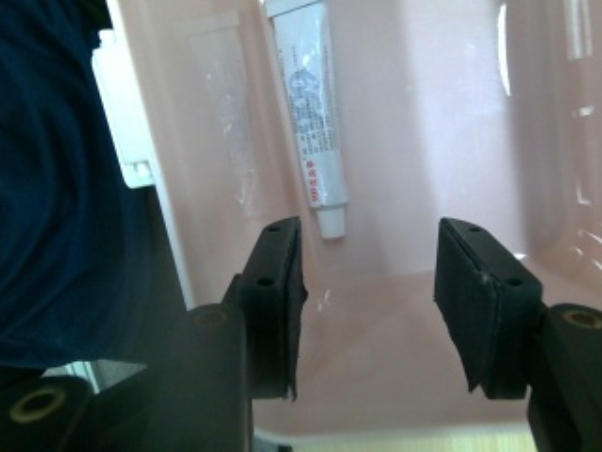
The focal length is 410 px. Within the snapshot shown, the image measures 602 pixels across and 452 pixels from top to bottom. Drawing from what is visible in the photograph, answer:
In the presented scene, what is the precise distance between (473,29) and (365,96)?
0.204ft

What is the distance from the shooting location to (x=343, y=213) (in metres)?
0.224

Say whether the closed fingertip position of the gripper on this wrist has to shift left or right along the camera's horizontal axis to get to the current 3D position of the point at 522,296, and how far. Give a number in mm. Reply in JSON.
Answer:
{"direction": "right", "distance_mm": 21}

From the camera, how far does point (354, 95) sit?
0.219 m

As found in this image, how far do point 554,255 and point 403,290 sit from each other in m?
0.084

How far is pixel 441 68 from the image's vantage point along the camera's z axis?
206 mm

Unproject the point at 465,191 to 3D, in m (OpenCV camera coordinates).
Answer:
(0.090, -0.019, 0.216)

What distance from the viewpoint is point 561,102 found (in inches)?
7.65

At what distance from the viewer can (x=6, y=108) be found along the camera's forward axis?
28.6 centimetres

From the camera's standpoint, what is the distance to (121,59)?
0.368 ft

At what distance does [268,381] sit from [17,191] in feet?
0.938

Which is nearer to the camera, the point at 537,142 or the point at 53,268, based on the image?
the point at 537,142

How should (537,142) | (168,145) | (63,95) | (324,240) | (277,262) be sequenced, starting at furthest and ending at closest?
(63,95), (324,240), (537,142), (168,145), (277,262)

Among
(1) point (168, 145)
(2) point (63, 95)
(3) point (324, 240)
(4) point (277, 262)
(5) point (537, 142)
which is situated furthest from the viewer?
(2) point (63, 95)

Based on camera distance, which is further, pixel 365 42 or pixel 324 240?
pixel 324 240

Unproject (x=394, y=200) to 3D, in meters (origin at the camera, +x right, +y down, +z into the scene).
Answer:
(0.053, -0.014, 0.227)

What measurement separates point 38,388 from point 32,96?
11.47 inches

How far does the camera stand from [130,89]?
113mm

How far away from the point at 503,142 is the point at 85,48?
11.34 inches

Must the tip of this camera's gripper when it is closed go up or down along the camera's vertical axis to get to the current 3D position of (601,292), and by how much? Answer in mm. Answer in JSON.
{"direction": "down", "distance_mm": 28}

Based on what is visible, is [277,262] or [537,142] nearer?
[277,262]

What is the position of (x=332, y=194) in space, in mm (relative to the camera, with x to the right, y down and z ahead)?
(17, -17, 217)

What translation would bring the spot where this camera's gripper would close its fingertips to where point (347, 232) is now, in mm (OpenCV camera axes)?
(9, -5, 125)

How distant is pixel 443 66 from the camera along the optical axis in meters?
0.205

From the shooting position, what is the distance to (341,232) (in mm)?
226

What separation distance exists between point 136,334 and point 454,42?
32.0 centimetres

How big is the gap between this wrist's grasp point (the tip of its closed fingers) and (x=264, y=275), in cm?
4.0
